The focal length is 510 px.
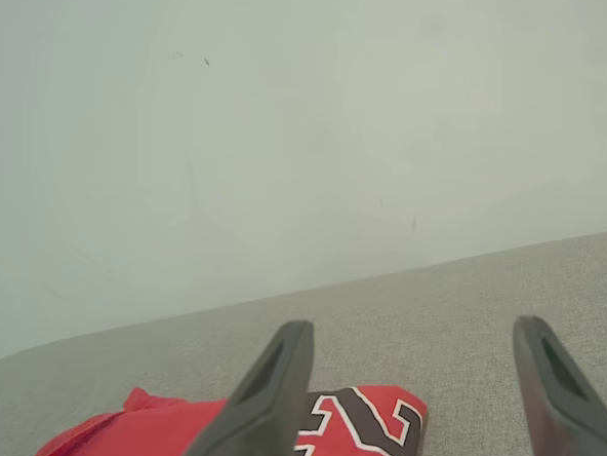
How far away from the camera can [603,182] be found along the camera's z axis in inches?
22.01

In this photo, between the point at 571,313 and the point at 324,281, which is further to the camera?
the point at 324,281

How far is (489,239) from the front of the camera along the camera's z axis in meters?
0.627

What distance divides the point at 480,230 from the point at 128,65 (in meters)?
0.471

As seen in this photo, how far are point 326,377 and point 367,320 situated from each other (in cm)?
7.5

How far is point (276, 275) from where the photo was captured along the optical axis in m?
0.740

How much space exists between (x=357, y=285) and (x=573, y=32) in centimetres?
36.2

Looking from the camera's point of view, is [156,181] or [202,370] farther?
[156,181]

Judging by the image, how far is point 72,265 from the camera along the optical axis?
0.834m

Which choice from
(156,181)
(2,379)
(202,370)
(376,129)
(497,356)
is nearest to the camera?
(497,356)

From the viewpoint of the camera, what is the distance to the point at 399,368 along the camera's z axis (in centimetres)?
31.0

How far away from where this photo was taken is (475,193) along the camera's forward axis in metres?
0.617

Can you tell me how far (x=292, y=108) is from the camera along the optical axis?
0.661 meters

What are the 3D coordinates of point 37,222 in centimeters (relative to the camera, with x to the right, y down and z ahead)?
(-36.6, -0.1, 82.8)

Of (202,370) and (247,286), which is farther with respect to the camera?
(247,286)

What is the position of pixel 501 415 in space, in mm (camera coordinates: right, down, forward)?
(99, 94, 235)

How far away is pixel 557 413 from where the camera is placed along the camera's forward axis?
71 millimetres

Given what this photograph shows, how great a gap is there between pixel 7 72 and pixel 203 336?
0.505 meters

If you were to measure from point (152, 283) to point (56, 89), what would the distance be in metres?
0.268

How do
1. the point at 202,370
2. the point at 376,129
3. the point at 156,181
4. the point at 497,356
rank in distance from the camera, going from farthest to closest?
the point at 156,181 > the point at 376,129 > the point at 202,370 > the point at 497,356

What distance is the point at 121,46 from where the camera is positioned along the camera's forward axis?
0.708 meters

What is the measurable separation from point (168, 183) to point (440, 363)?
1.734 feet

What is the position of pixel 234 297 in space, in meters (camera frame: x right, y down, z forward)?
(-0.098, 0.101, 0.771)
